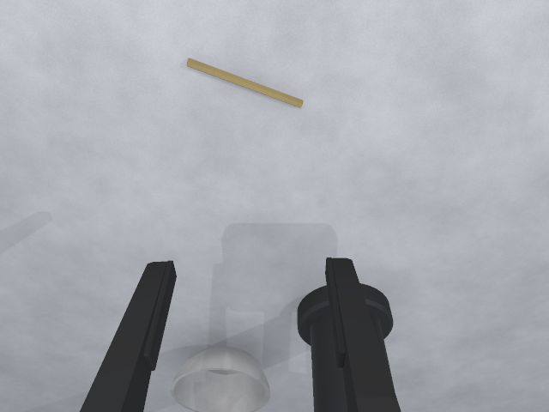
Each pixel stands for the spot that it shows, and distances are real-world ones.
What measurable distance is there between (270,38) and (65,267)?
272 mm

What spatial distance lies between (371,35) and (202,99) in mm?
110

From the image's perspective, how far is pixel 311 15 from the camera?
0.241m

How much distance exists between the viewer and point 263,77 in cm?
26.5

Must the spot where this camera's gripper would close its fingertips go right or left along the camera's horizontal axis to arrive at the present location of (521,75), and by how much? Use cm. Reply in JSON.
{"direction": "right", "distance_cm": 15.9}

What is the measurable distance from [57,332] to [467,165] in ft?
1.386

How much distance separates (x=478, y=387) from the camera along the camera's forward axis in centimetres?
51.1

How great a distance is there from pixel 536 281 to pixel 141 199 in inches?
13.83

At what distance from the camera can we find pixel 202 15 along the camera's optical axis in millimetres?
242

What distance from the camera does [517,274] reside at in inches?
14.95

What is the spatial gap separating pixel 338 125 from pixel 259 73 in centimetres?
6.3

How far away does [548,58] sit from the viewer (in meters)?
0.255

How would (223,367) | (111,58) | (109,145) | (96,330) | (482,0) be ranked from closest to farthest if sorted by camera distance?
(482,0)
(111,58)
(109,145)
(223,367)
(96,330)

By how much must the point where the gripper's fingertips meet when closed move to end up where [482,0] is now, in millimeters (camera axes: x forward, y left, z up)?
(96, -122, 133)

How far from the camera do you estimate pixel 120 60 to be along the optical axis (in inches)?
10.18

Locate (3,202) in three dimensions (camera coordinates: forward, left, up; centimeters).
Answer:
(33.2, 21.0, 0.2)

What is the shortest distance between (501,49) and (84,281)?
37.5 centimetres

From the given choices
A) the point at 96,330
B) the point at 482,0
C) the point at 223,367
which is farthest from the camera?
the point at 96,330

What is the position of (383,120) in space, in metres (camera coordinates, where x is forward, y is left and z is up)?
(0.283, -0.072, 0.056)

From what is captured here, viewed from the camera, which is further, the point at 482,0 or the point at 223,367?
the point at 223,367

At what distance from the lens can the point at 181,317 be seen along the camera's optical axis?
42.6cm

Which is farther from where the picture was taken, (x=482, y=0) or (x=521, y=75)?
(x=521, y=75)

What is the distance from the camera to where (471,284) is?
389mm

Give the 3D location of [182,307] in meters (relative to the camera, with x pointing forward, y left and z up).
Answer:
(0.416, 0.090, -0.099)

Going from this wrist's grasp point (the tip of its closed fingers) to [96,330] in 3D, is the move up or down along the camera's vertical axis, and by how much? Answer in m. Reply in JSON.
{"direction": "down", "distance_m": 0.108}

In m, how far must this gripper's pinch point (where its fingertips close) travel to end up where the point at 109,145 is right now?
0.201

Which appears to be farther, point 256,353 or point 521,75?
point 256,353
